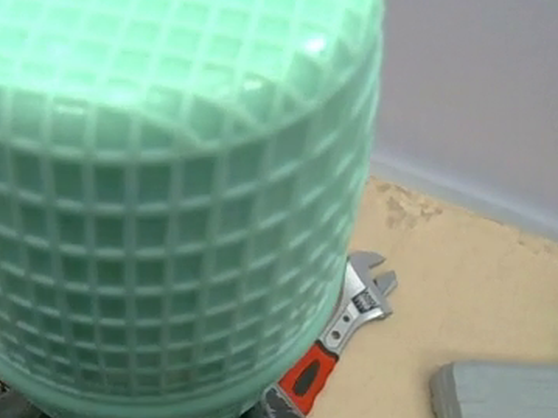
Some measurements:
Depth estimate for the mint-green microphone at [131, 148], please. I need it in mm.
55 mm

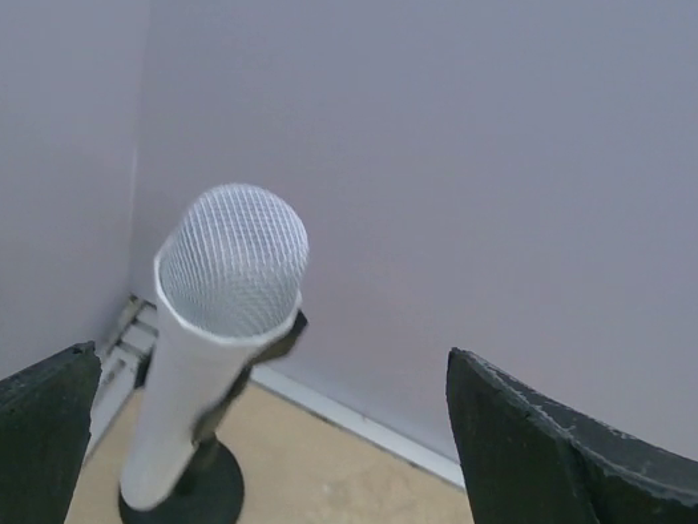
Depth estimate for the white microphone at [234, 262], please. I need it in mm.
167 mm

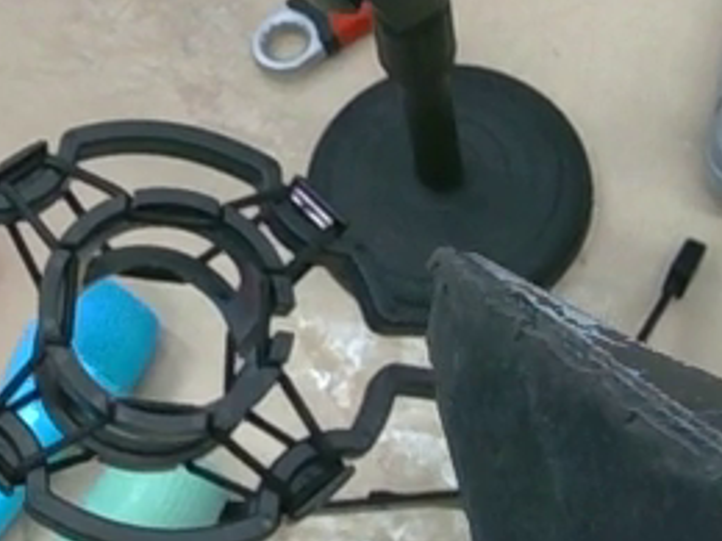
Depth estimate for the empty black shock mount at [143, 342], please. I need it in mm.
468 mm

